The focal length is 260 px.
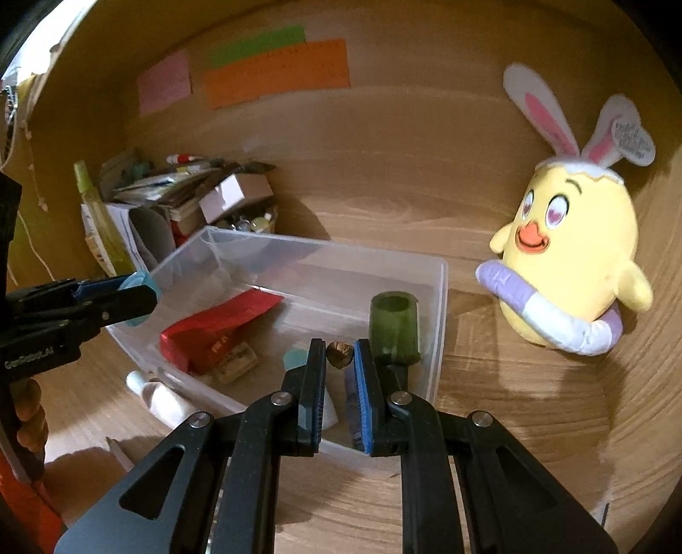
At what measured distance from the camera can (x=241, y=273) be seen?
0.302 metres

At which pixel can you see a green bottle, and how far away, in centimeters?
[394, 328], 19.5 centimeters

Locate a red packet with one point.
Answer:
(221,324)

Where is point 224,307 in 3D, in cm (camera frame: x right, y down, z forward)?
(-11.6, 2.6, 25.6)

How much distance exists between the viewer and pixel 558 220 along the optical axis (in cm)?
14.6

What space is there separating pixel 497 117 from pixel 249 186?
30.4cm

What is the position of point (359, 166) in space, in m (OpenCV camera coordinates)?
(0.027, -0.141, 0.297)

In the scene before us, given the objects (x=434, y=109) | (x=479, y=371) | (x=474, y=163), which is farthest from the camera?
(x=474, y=163)

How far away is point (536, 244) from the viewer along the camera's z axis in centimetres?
16.8

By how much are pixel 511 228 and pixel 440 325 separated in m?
0.157

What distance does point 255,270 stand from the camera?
0.288 meters

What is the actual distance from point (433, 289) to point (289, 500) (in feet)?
0.668

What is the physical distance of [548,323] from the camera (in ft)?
0.466

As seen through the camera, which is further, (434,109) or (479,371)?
(434,109)

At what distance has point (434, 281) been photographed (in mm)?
215

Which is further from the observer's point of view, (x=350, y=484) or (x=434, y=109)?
(x=434, y=109)

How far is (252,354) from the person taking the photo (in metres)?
0.217

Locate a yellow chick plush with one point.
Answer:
(571, 264)

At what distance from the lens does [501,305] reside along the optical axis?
21.3cm

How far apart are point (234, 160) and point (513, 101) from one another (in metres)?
0.371
